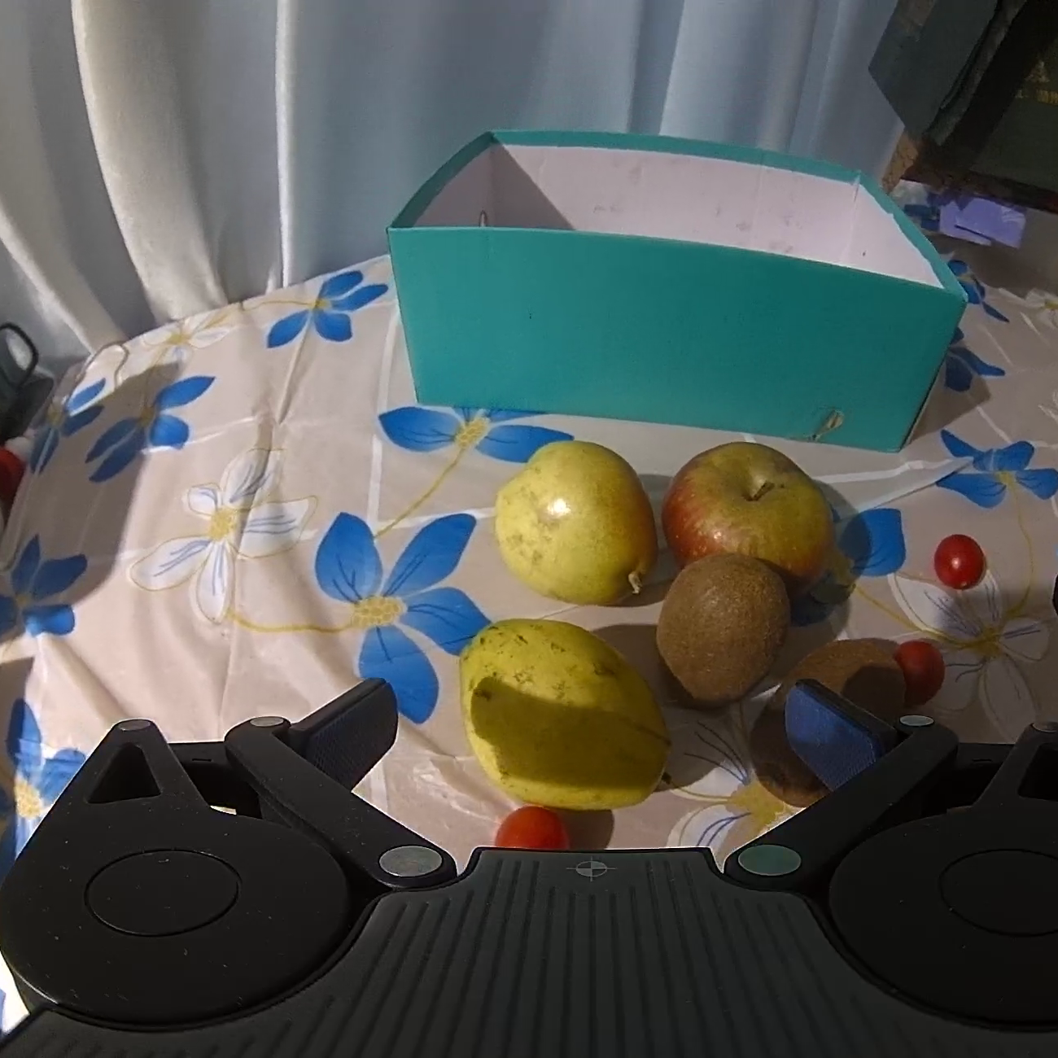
Suppose the robot's fingers can barely span the dark red round fruit located at (960, 560). Would they span the yellow pear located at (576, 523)? -> No
Which of the dark red round fruit located at (960, 560) or the yellow pear would leave less free room in a box after being packed? -> The yellow pear
If the yellow pear were pushed sideways until it fit snugly against the red-green apple, which way would it travel in the photo, left or right? -> Right
If a robot asked for the leftmost of the dark red round fruit located at (960, 560) and the red-green apple picked the dark red round fruit located at (960, 560), did it make a mistake? -> Yes
Always grabbing the leftmost remaining item in view, which of the dark red round fruit located at (960, 560) or the yellow pear gets picked second? -> The dark red round fruit
